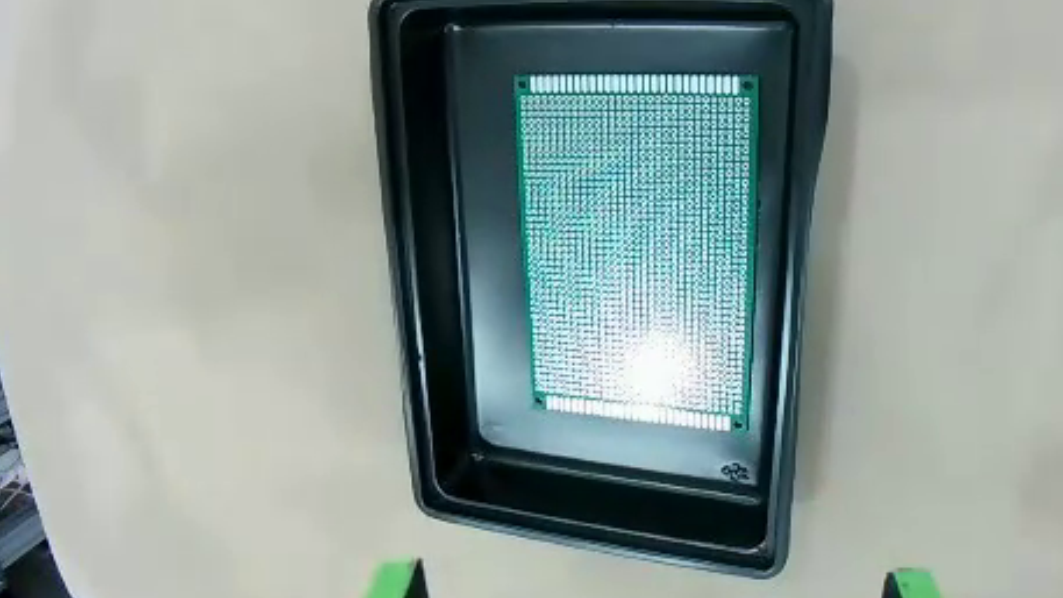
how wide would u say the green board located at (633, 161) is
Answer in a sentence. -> I'd say 0.079 meters.
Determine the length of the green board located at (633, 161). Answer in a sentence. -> I'd say 0.119 meters.
